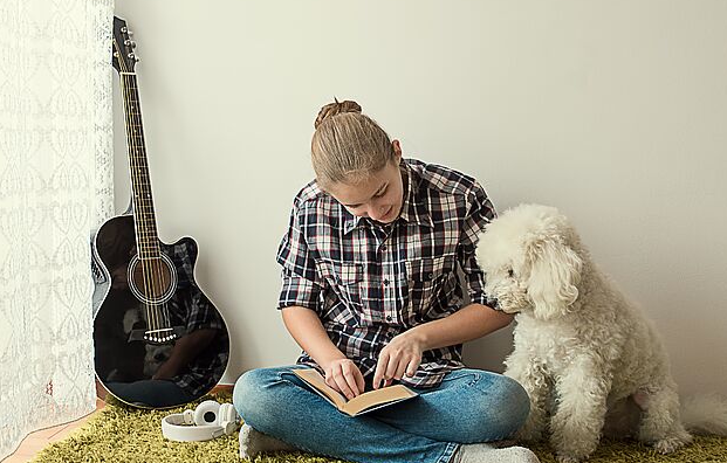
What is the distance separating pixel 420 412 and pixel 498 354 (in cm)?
57

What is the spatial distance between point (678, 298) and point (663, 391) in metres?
0.38

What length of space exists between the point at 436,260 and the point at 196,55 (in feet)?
3.18

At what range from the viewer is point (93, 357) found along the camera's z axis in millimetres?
2512

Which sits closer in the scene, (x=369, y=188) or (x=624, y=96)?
(x=369, y=188)

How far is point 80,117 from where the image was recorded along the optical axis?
2.46 metres

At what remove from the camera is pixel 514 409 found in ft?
6.77

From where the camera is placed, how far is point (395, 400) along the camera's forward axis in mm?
2021

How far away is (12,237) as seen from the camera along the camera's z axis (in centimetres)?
212

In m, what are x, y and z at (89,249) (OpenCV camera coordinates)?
(-0.72, 0.05, 2.53)

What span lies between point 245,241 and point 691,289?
1243 mm

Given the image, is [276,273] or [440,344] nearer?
[440,344]

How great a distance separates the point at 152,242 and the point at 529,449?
1.17 meters

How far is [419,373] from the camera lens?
2.19 meters

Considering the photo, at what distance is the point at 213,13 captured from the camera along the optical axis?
106 inches

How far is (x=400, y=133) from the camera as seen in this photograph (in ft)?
8.58

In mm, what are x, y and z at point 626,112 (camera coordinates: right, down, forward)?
(694, -313, 2466)

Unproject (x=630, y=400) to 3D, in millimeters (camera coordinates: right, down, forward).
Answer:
(648, 410, 2293)

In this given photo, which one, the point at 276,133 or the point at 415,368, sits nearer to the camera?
the point at 415,368

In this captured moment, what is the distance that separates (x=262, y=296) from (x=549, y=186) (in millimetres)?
879

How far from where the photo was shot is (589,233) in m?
2.53
